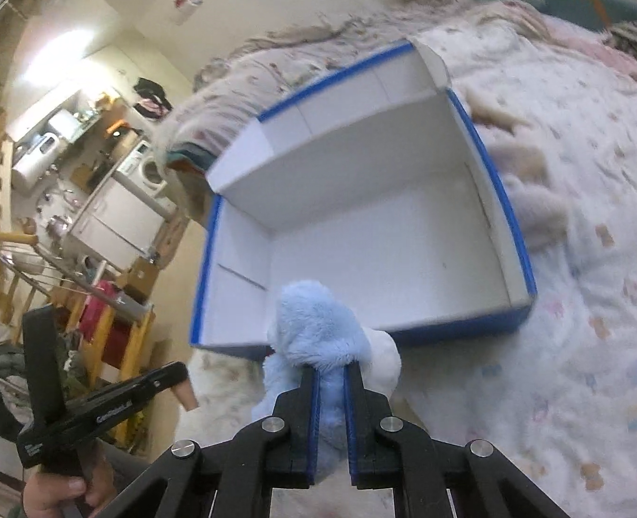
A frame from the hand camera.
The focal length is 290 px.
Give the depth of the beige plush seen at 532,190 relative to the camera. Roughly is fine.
24 centimetres
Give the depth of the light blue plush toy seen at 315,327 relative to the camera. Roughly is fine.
12 centimetres
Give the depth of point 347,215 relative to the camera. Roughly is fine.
41 centimetres
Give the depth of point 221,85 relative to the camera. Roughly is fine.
84 centimetres
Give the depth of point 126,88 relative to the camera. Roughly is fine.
232 centimetres
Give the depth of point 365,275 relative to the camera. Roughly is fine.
35 centimetres
